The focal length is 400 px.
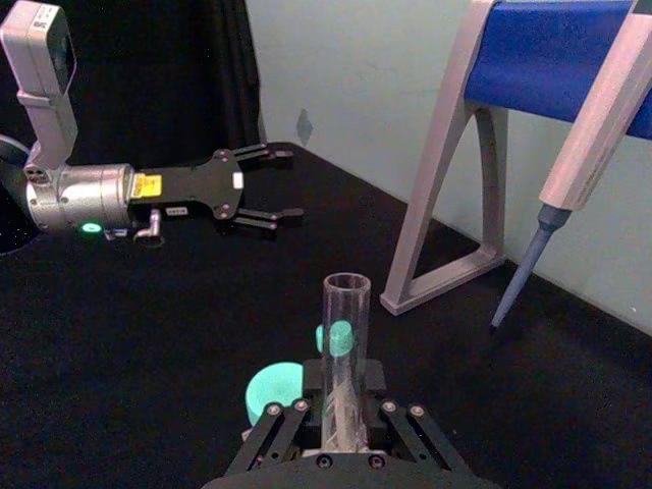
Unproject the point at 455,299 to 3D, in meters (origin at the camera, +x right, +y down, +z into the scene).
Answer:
(0.137, 0.056, 0.416)

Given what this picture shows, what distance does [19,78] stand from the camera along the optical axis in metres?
0.239

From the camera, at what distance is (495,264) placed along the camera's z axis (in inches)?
17.77

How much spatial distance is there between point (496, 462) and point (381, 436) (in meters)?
0.191

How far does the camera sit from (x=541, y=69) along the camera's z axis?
0.260m

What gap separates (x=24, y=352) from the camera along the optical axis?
1.218 ft

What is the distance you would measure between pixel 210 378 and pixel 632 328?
0.383 metres

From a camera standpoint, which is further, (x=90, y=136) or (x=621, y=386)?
(x=90, y=136)

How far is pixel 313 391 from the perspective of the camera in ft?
0.463

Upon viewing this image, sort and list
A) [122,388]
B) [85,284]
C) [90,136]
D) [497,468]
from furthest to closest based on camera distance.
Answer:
[90,136] > [85,284] > [122,388] > [497,468]

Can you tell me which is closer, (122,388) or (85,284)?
(122,388)

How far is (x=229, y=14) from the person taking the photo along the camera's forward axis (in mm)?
825

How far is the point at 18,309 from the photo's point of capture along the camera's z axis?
42.5cm

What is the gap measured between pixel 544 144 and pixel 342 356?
0.361 metres

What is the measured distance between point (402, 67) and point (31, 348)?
52.5 centimetres

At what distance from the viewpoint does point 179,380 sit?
336 mm

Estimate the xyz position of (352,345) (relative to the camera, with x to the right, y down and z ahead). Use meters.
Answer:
(0.010, 0.034, 0.134)

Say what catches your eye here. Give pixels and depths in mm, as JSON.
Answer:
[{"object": "tube", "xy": [345, 326], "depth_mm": 132}]
